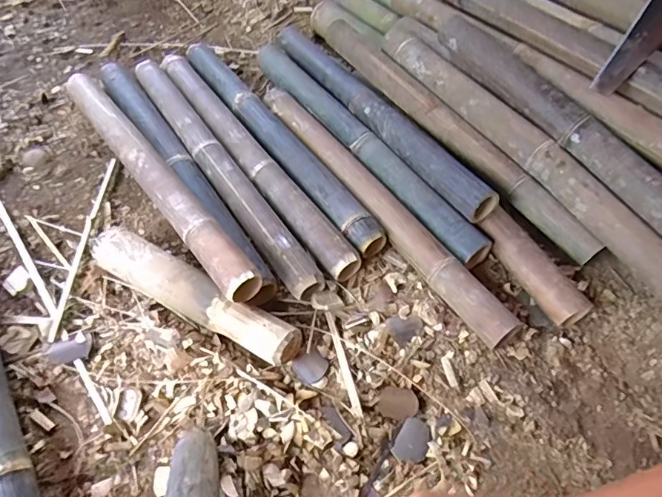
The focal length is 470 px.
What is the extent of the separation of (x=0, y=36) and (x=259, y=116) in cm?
73.7

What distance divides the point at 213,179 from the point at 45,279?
1.048ft

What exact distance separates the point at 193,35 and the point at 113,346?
797 millimetres

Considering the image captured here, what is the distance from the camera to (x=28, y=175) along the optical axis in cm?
90.1

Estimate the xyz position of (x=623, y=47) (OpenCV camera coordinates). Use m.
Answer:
(0.440, -0.302, 0.707)

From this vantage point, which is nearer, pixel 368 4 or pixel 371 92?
pixel 371 92

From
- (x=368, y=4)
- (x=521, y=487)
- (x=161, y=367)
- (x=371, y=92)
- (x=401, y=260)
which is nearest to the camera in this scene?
(x=521, y=487)

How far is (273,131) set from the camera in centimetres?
88.6

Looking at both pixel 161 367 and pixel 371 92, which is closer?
pixel 161 367

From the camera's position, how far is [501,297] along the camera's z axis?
0.736 meters

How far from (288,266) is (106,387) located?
31.0 centimetres

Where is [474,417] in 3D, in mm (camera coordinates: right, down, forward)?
(202, 236, 652)

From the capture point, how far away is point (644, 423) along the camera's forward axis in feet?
2.112

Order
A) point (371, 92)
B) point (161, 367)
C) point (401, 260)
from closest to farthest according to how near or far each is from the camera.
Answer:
1. point (161, 367)
2. point (401, 260)
3. point (371, 92)

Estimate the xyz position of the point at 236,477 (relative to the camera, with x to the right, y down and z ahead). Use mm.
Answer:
(-122, 298, 606)

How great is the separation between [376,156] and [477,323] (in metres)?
0.349

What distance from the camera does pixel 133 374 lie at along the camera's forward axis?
67.6 cm

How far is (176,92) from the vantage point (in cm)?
95.5

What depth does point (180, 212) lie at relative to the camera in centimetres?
72.7

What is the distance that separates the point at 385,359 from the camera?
678 millimetres

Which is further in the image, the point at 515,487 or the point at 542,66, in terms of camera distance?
the point at 542,66

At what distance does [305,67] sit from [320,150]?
249 mm

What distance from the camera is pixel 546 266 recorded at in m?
0.708
